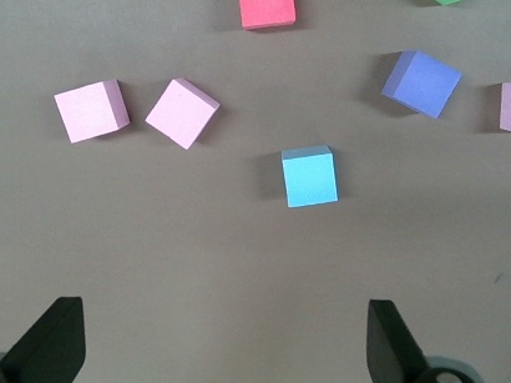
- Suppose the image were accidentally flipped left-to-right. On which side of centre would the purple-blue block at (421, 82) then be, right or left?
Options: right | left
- left
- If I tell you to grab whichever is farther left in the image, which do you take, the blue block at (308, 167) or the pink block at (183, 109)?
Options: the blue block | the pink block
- the pink block
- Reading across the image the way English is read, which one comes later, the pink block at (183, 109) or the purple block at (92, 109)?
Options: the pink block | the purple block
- the pink block
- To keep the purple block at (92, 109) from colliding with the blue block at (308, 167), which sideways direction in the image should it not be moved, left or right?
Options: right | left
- right
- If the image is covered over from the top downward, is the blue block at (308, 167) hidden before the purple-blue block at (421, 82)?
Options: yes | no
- no
